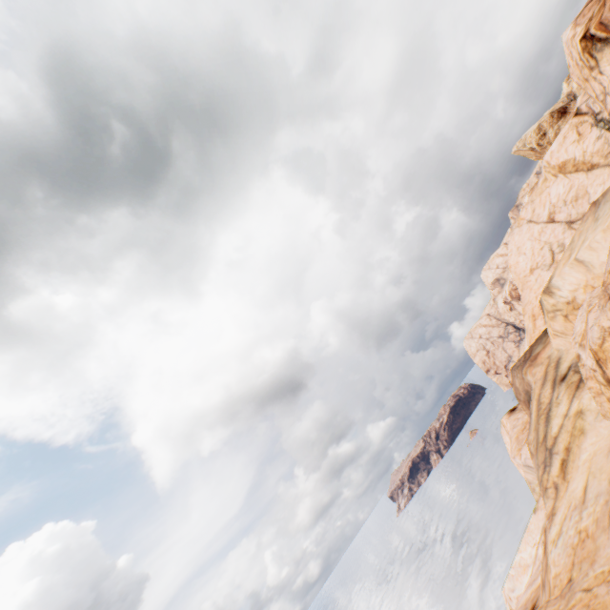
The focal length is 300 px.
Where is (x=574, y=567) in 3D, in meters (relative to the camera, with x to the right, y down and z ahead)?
(5.18, 5.05, 5.87)

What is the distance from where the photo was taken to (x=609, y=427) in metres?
7.79

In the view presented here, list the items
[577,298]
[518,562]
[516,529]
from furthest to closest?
[516,529] > [518,562] > [577,298]

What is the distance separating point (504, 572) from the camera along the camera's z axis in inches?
2158

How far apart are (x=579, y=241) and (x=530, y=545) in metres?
16.7

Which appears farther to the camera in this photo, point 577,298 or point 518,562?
point 518,562

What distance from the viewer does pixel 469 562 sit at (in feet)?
227

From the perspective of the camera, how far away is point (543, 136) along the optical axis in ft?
256

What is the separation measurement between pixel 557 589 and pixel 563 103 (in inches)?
4348

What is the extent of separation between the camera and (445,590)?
71188mm

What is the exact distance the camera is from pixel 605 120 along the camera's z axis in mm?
15289

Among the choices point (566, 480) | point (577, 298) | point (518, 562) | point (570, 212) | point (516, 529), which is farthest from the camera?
point (516, 529)

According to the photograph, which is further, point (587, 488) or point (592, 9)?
point (592, 9)

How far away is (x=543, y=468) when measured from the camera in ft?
31.9

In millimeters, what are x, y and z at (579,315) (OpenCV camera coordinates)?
(8558, 341, 9492)

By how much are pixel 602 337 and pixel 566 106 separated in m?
103

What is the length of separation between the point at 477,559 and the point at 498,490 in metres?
19.6

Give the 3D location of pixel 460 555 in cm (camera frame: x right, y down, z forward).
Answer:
(3874, 6219, 7581)

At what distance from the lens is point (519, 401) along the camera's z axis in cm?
1507

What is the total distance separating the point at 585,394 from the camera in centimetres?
927

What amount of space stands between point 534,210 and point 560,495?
21.2m

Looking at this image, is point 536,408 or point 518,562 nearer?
point 536,408

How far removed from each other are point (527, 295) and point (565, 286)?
1469cm
